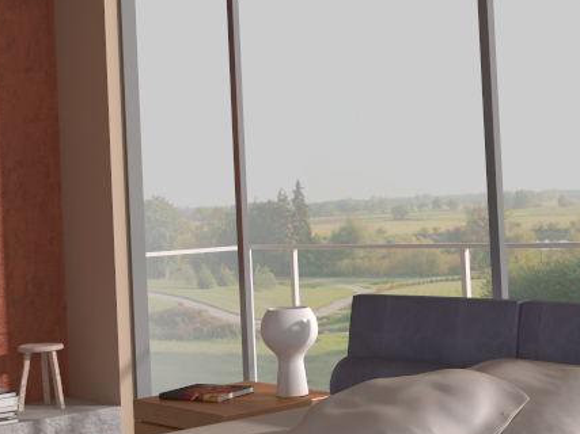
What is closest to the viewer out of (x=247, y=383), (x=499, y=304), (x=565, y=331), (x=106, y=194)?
(x=565, y=331)

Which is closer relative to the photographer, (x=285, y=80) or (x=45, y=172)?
(x=45, y=172)

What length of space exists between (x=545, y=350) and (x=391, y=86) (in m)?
19.9

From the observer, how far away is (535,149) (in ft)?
76.5

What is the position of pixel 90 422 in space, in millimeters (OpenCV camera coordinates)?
(-1045, 1080, 6488)

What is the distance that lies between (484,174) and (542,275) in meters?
2.30

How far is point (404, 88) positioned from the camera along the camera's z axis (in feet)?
76.8

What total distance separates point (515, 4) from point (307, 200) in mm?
5610

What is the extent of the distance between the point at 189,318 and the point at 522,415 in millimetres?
20445

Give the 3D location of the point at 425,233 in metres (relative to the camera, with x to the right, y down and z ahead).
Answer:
(2.66, 0.33, 23.43)

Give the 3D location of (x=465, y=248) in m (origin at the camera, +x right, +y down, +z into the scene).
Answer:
(0.84, 0.15, 5.72)

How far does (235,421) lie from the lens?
423cm

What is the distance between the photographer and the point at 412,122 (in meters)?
23.4

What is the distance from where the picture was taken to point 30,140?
6938mm

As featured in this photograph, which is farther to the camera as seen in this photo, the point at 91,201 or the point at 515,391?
the point at 91,201

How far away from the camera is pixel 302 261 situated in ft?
77.1

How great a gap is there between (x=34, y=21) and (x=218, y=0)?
16.8m

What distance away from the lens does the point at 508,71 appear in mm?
23327

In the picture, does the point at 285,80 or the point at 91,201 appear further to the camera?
the point at 285,80

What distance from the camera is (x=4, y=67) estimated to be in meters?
6.85

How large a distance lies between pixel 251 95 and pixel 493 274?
19.2 metres

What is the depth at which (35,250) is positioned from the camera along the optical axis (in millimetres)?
6946

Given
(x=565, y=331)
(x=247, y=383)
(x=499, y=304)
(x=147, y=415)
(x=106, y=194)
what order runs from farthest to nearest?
(x=106, y=194) > (x=247, y=383) > (x=147, y=415) > (x=499, y=304) > (x=565, y=331)
